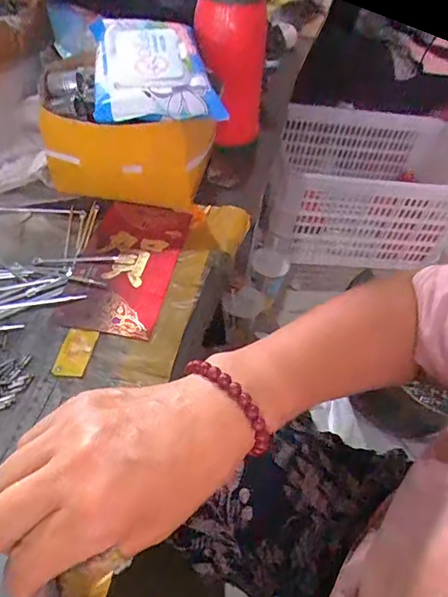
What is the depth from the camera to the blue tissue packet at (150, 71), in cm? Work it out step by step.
Edge pixels: (93, 114), (229, 114)
True size across the line of sight ≈ 12.9 cm
Size in the image = 229 − 93 = 136 px
Focal length ≈ 460 px
Depth = focal length × true size ÷ size in the image = 460 × 12.9 ÷ 136 = 43.6 cm
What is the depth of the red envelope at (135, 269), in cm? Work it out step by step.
Edge pixels: (145, 206), (100, 332)
True size across the line of sight ≈ 12.6 cm
Size in the image = √((145 − 100)² + (332 − 206)²) = 134 px
Depth = focal length × true size ÷ size in the image = 460 × 12.6 ÷ 134 = 43.3 cm
